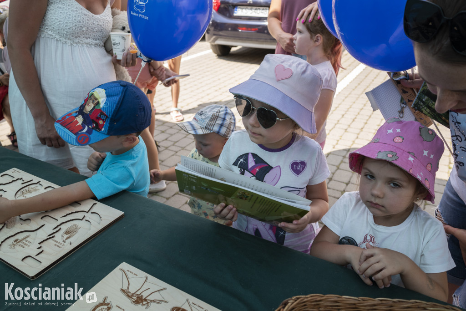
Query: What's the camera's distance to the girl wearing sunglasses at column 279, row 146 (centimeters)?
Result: 115.3 cm
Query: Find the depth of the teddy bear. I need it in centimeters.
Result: 148.1 cm
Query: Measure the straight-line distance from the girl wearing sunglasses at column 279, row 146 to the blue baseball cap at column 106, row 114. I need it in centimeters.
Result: 50.0 cm
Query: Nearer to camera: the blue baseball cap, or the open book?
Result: The open book
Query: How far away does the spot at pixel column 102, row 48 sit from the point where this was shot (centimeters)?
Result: 146.6 cm
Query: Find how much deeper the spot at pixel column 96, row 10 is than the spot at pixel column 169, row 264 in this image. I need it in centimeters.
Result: 50.0 cm
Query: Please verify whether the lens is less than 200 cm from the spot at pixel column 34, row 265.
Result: Yes
